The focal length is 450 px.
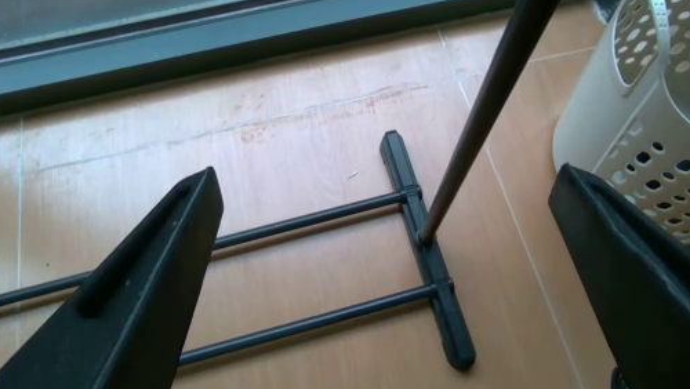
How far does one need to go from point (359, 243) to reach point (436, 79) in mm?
259

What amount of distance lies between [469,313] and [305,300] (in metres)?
0.180

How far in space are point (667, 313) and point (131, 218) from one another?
0.543 metres

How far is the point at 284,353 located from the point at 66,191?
0.336m

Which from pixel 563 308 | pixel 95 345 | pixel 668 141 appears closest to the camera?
pixel 95 345

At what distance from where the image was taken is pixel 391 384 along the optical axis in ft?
1.499

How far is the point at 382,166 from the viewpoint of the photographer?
0.561m

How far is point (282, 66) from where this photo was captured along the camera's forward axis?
0.627m

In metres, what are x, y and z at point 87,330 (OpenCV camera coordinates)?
(-0.068, 0.036, 0.119)

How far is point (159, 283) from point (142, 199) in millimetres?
452

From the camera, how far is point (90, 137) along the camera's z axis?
58.5 cm

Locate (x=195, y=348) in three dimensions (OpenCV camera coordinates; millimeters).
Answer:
(-155, 159, 467)

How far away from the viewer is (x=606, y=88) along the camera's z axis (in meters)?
0.412

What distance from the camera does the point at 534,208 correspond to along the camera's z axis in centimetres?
54.1

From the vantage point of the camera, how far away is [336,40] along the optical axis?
0.634 meters

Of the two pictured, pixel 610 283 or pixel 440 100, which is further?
pixel 440 100

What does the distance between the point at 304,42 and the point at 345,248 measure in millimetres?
297

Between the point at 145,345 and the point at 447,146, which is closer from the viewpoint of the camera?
the point at 145,345

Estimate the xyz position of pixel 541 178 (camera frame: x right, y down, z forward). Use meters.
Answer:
(0.246, -0.020, 0.558)

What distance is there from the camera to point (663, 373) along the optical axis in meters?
0.121

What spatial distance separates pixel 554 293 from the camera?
1.637 feet

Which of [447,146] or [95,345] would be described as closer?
[95,345]

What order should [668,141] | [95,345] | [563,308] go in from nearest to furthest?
[95,345], [668,141], [563,308]
